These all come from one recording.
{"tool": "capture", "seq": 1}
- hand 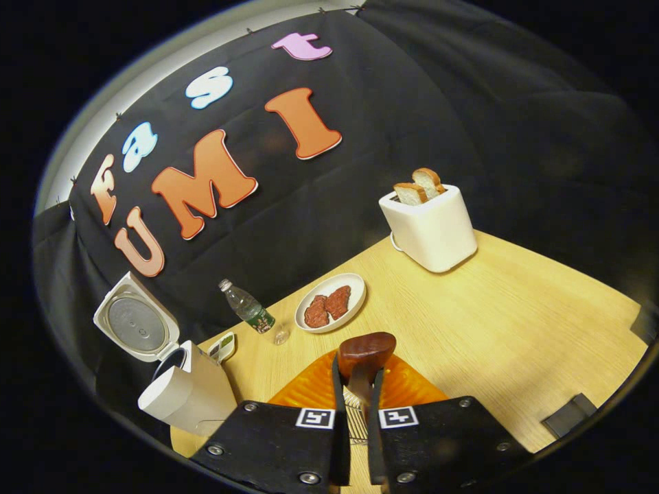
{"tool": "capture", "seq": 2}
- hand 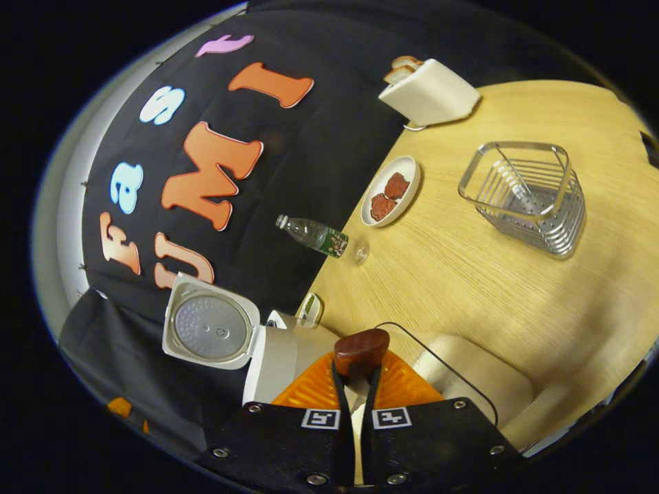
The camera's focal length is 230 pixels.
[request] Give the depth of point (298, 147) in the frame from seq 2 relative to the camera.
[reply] About 63.2 centimeters.
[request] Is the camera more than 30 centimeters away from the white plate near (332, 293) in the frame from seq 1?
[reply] Yes.
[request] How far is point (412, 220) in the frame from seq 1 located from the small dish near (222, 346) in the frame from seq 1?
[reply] About 73.8 centimeters.
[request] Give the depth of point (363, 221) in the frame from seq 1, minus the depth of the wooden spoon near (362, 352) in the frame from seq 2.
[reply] 62.2 centimeters.
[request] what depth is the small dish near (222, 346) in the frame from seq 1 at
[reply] About 62.9 centimeters.
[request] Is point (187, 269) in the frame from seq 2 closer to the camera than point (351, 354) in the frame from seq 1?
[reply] No.
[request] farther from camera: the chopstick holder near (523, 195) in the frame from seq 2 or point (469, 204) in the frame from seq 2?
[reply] Point (469, 204) in the frame from seq 2.
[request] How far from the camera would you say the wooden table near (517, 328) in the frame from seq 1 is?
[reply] About 19.9 centimeters.
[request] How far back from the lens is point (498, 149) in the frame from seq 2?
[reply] About 15.1 centimeters.
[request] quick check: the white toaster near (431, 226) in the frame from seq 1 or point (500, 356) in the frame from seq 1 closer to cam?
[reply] Point (500, 356) in the frame from seq 1.
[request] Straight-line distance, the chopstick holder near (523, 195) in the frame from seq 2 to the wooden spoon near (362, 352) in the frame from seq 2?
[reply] About 26.0 centimeters.
